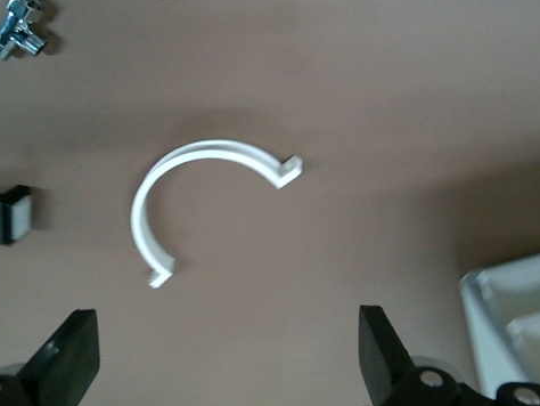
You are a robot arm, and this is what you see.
**In 3D, how far are the fingertips from the metal fitting at [16, 30] (inches)?**
It's 12.0 in.

